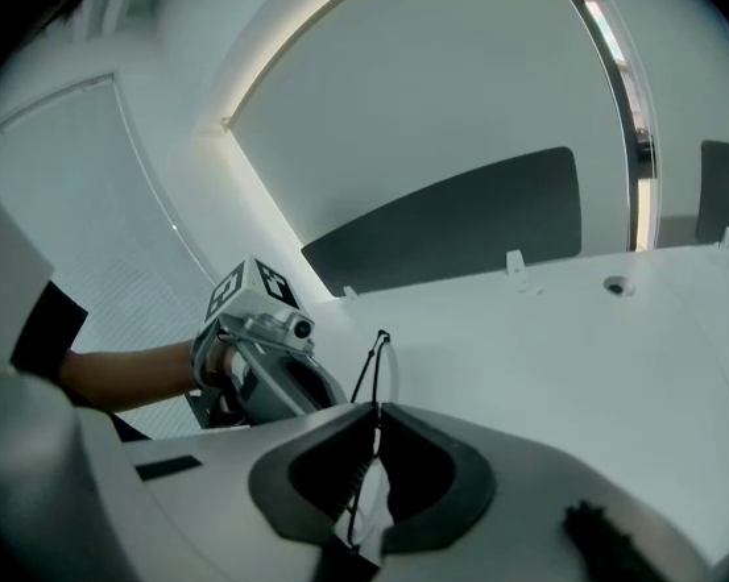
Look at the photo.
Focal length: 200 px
The scene depth at the spot at pixel x=514, y=138 is 36.7 cm.
The spot at pixel x=392, y=119 lies at roughly 47.0 cm from the camera.
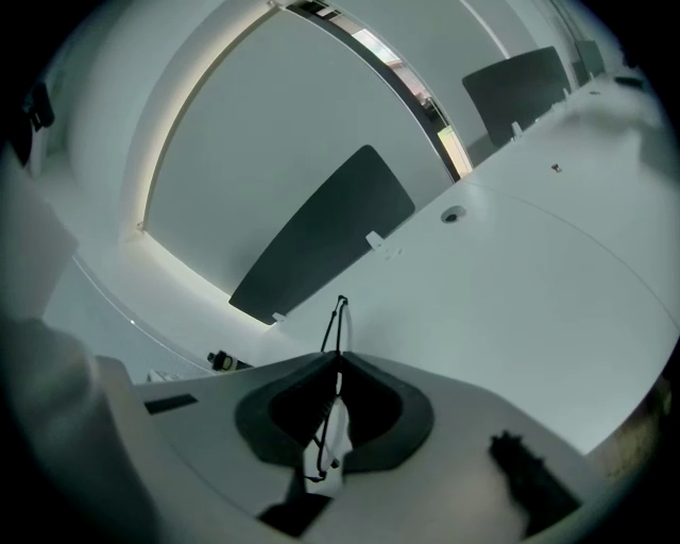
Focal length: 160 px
The scene depth at the spot at pixel x=194, y=293 is 67.0 cm.
The spot at pixel x=468, y=165 lies at roughly 53.3 cm from the camera.
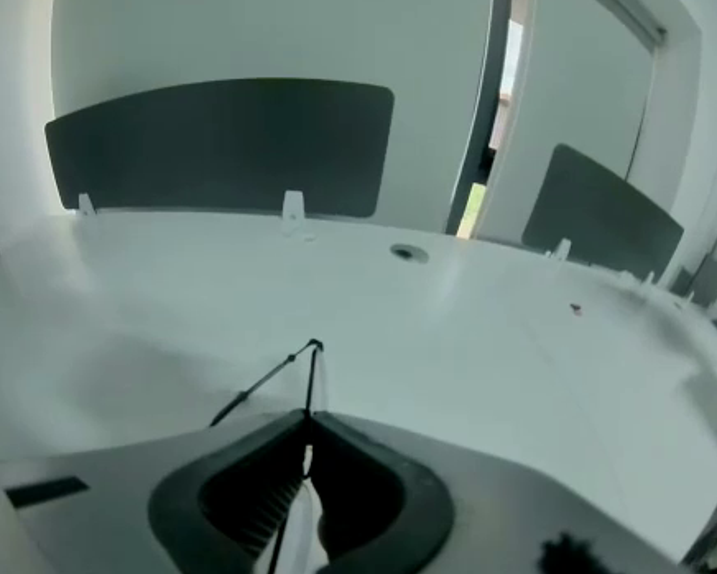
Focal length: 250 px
The scene depth at the spot at pixel x=189, y=125 is 33.7 cm.
The spot at pixel x=89, y=314 lies at roughly 17.7 cm from the camera.
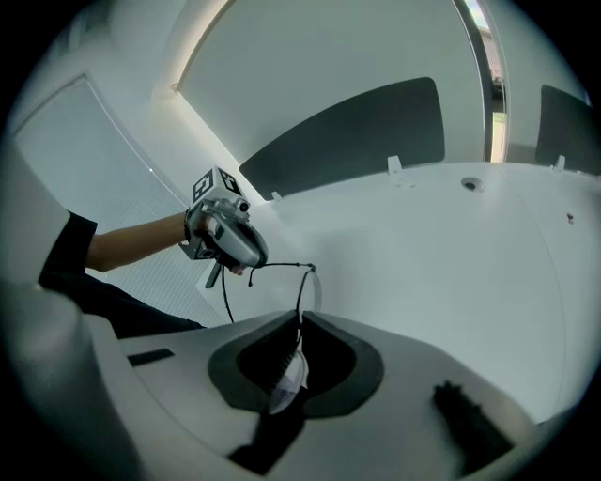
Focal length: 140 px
The scene depth at the spot at pixel x=318, y=123 is 35.5 cm.
The spot at pixel x=315, y=195 lies at roughly 54.4 cm from the camera.
